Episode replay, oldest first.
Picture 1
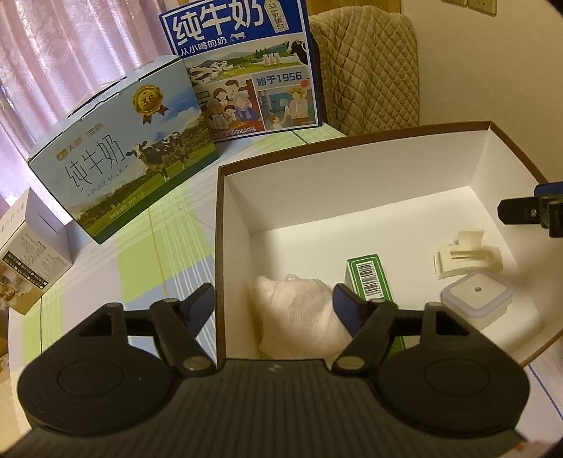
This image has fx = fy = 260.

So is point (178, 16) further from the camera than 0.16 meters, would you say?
yes
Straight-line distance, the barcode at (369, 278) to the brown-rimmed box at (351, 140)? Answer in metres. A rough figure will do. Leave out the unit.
0.14
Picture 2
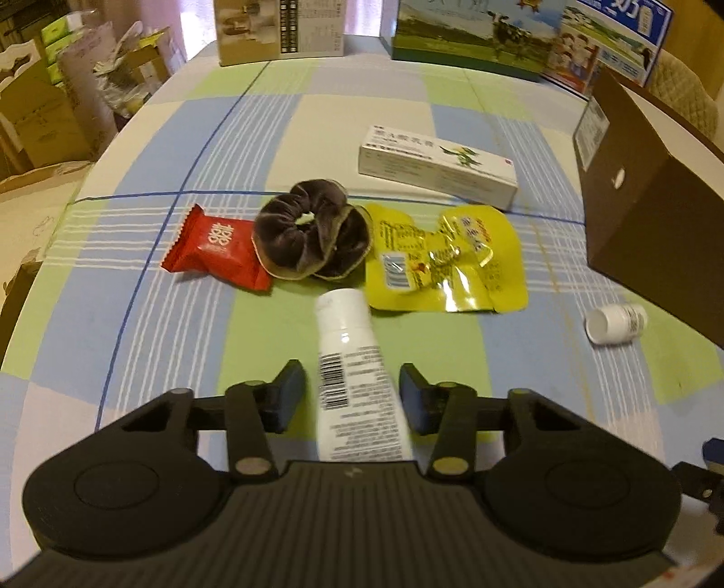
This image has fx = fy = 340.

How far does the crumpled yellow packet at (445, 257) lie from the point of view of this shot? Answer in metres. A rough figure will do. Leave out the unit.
0.20
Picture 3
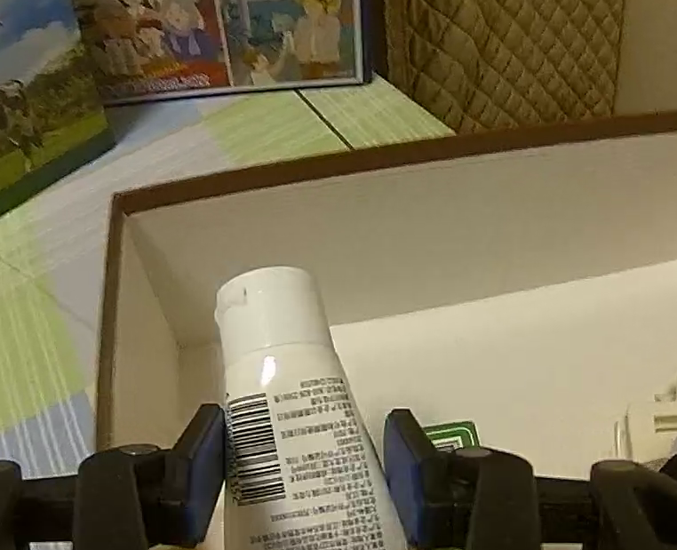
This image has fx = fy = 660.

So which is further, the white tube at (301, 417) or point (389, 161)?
point (389, 161)
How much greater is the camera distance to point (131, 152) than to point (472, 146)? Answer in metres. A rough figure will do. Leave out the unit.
0.18
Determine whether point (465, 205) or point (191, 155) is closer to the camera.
point (465, 205)
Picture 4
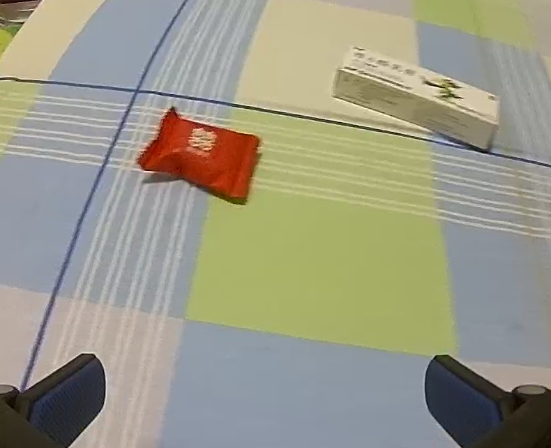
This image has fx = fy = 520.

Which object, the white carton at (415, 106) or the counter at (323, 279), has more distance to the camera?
white carton
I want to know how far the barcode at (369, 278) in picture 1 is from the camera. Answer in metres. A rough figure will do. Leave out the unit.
0.22
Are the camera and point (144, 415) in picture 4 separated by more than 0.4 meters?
no
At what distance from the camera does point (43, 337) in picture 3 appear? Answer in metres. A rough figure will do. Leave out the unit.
0.36
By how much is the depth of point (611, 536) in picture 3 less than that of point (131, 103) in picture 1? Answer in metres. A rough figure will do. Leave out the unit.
0.22
